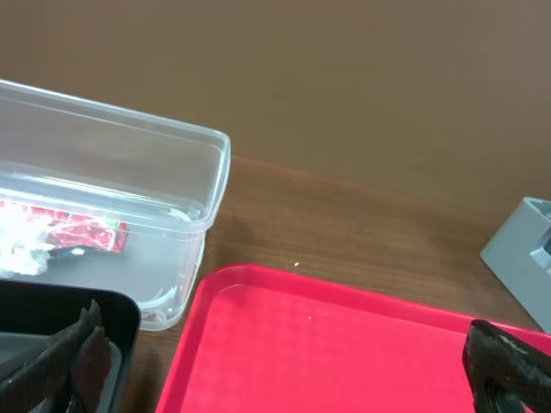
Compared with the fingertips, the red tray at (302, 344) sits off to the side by 14 millimeters to the right.
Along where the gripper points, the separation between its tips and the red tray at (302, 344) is 160 millimeters.
